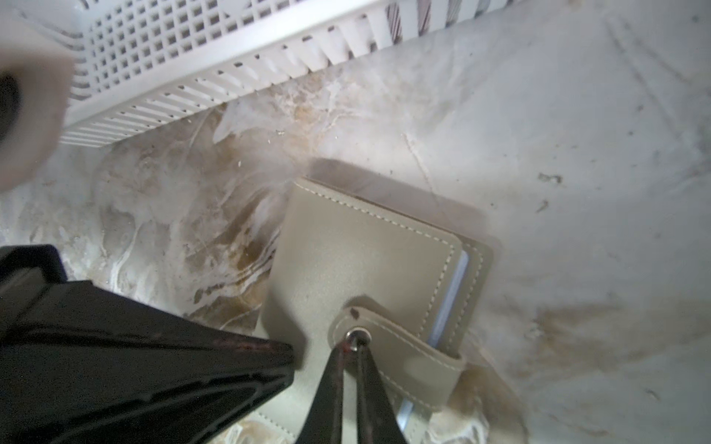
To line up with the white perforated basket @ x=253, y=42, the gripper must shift left.
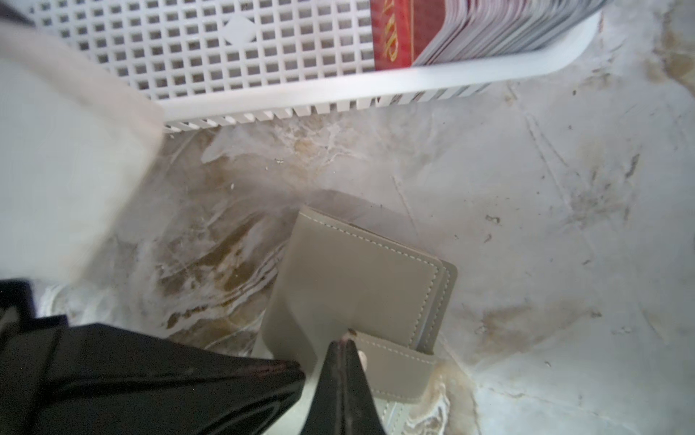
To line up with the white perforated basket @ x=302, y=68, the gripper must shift left.
